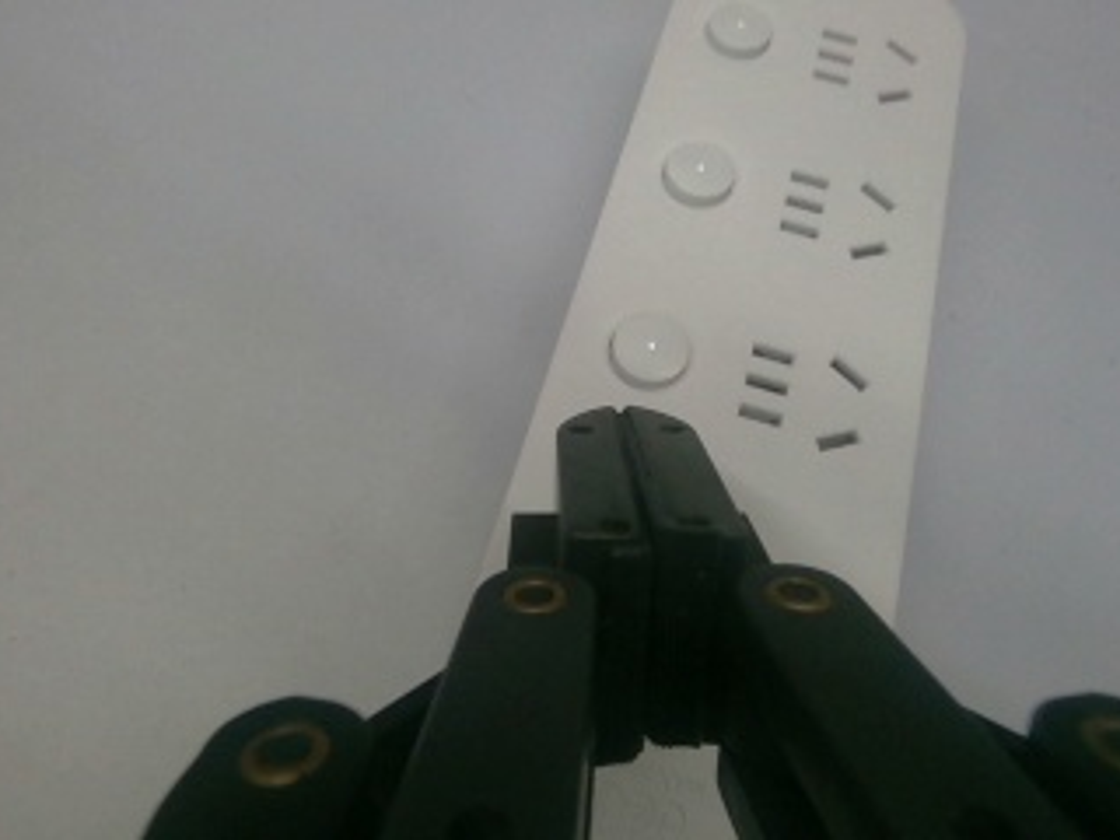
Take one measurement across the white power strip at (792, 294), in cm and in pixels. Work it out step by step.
Real span ≈ 7.1 cm
Opposite edges: (586, 269), (930, 311)
Span in pixels = √((930 - 586)² + (311 - 269)²) = 347 px
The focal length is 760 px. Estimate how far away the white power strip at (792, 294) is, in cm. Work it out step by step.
Depth = focal length · real span / span in pixels = 760 · 7.1 / 347 = 15.6 cm
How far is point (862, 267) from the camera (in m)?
0.16
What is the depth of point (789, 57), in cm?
18.2
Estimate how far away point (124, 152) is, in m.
0.19
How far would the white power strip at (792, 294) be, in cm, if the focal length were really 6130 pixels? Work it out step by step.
Depth = focal length · real span / span in pixels = 6130 · 7.1 / 347 = 125.4 cm
